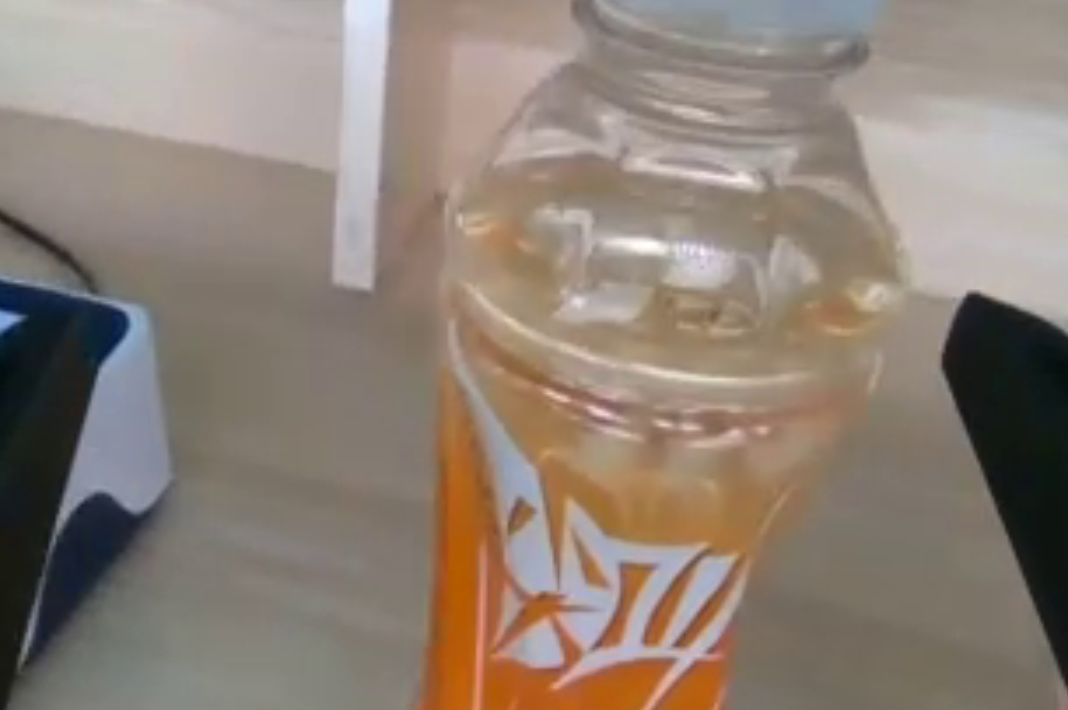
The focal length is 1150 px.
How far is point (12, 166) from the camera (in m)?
0.540
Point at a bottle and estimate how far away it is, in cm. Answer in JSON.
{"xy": [670, 264], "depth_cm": 14.2}
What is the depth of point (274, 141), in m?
0.552
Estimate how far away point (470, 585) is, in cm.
19.2
